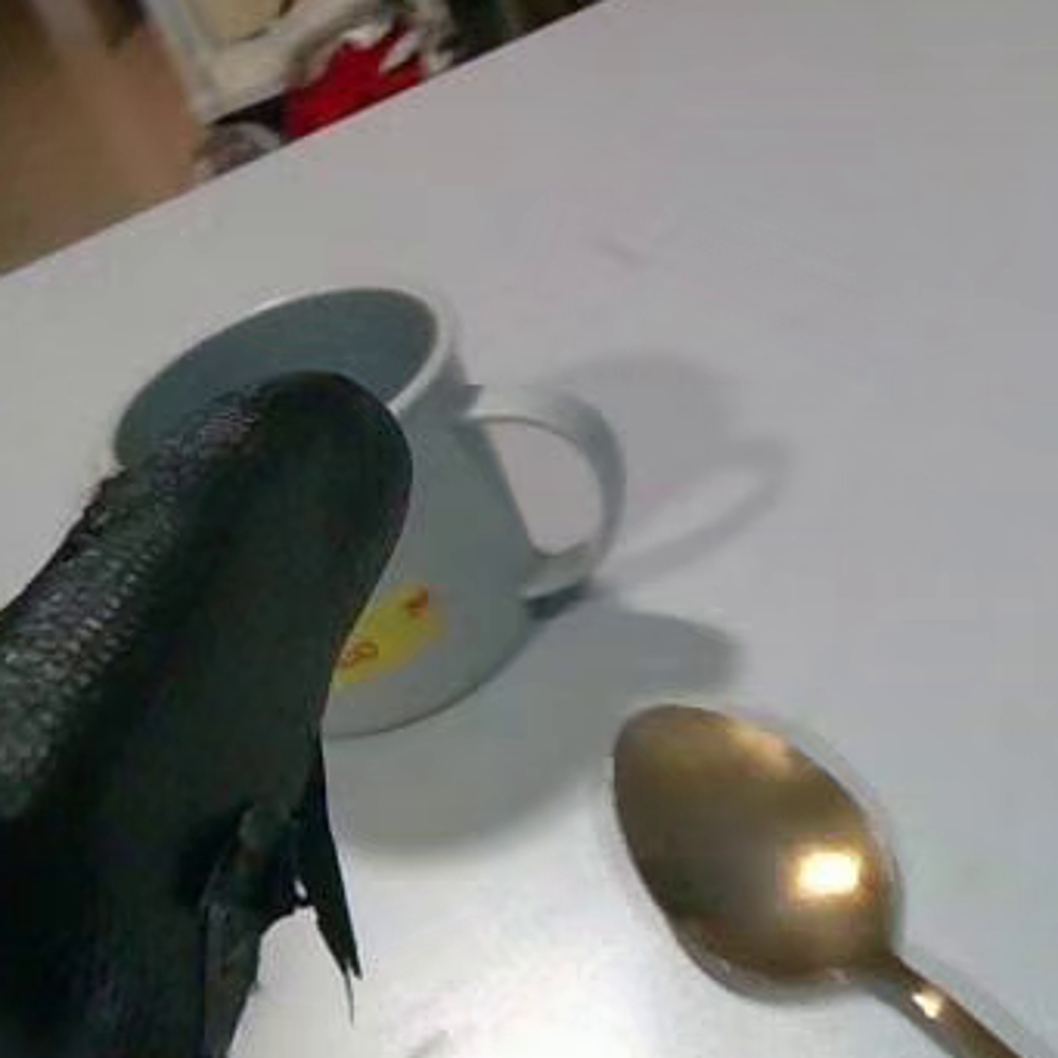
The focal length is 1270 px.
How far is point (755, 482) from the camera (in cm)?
33.7
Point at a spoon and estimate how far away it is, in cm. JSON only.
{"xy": [774, 857], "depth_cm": 22.4}
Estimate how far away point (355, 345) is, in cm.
31.5
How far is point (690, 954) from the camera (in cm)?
23.0
